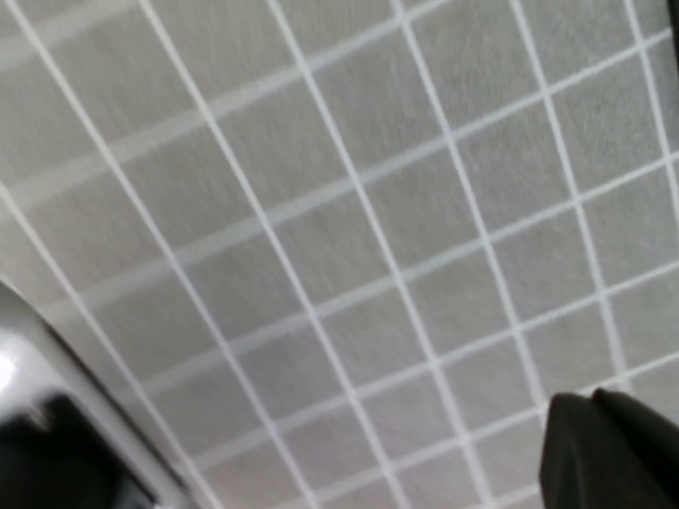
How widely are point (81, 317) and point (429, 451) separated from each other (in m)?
0.207

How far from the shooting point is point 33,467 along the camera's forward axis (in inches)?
9.45

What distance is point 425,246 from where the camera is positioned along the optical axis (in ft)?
1.034

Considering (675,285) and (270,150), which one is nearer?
(270,150)

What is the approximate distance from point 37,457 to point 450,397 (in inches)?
8.38

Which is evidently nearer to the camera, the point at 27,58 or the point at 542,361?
the point at 27,58

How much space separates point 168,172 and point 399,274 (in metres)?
0.121

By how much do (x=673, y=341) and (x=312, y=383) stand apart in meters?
0.204

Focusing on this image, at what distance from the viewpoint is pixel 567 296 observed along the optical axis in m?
0.341

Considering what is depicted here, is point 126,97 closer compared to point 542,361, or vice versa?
point 126,97

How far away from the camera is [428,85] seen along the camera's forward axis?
0.278 metres

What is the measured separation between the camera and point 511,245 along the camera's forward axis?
0.322 meters

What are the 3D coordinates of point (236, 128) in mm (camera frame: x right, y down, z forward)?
(-43, -60, 276)

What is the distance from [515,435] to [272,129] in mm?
232

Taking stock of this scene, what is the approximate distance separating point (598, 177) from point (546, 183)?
25 millimetres

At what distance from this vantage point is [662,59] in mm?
287

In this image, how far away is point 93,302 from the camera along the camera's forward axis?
1.001 ft

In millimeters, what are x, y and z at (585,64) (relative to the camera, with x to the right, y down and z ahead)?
(108, -89, 283)

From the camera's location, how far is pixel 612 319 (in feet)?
1.154

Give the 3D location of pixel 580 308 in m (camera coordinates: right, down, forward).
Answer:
(0.130, 0.021, 0.345)

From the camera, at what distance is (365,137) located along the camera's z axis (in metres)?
0.286
